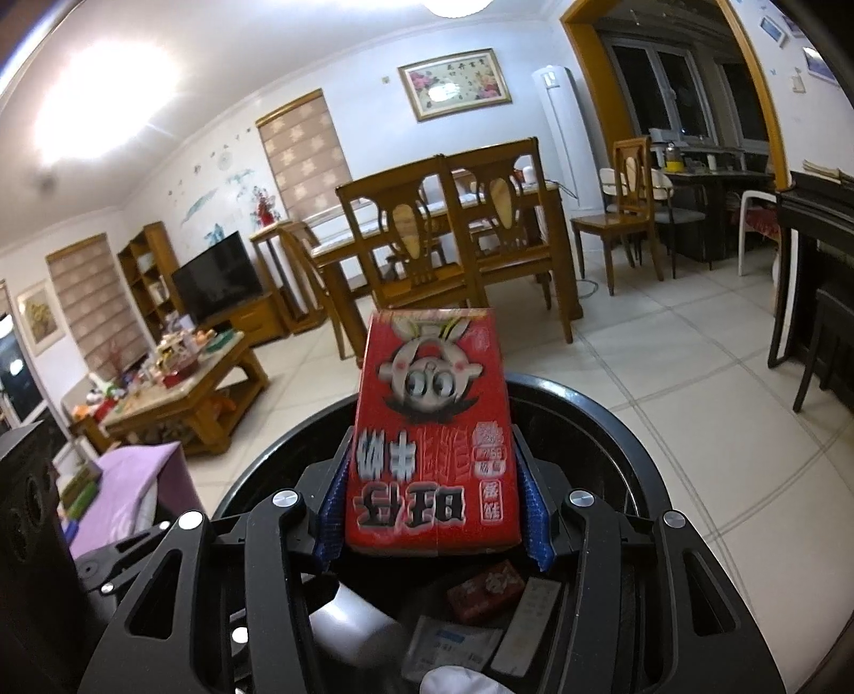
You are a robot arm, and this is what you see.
If each half of the frame held a separate inventory, which half's inventory, left or right, would contain the television @ <218, 280>? Answer: Left
Gust hitting the television @ <218, 280> on its centre-facing side: would it move right or left in the photo? Answer: Left
Set down on a tray, which would leave less free space on it, the television @ <218, 280> or the small red drink carton @ <431, 480>? Answer: The television
